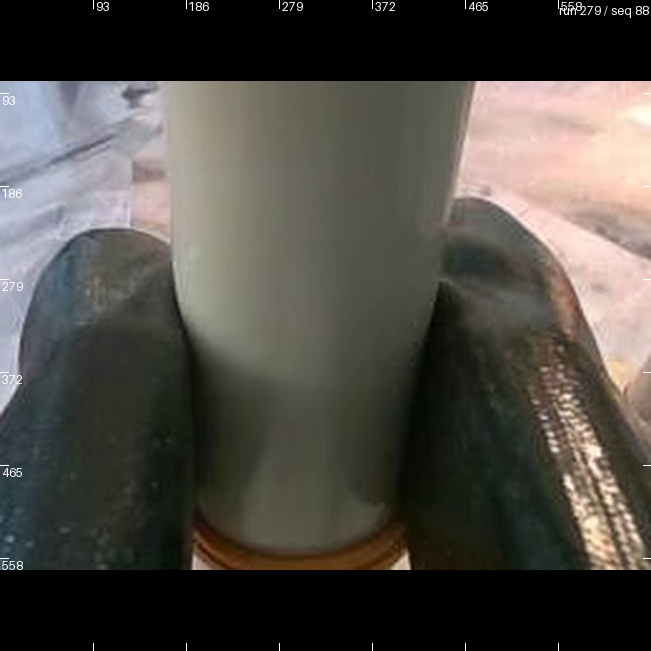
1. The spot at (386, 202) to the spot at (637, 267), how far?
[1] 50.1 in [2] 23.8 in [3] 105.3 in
1
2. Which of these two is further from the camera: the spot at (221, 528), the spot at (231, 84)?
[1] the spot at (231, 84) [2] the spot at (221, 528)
2
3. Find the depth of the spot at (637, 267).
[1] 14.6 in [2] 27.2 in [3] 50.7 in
3
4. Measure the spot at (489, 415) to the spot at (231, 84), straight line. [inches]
1.1 in
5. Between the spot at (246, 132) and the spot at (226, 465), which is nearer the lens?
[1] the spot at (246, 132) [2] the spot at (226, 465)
1
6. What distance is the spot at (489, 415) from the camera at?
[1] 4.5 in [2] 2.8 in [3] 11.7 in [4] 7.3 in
2
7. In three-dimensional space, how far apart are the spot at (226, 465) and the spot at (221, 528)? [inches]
0.4 in
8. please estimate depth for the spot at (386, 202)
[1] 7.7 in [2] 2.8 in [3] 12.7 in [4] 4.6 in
2
